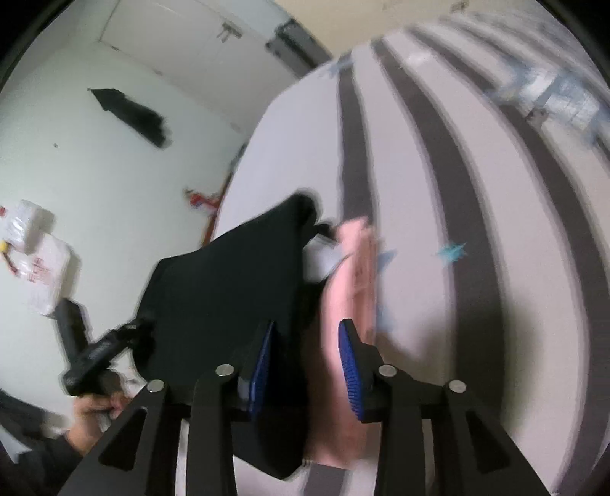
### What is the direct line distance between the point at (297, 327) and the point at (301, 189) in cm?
23.4 cm

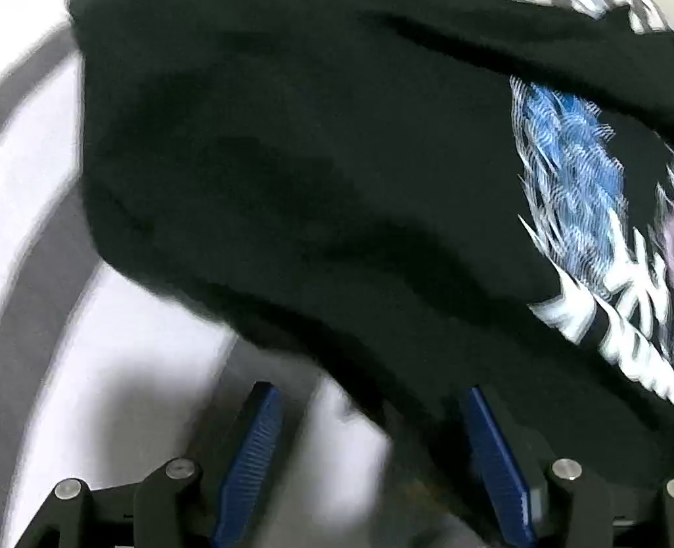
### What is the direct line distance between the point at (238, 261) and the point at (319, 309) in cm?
3.3 cm

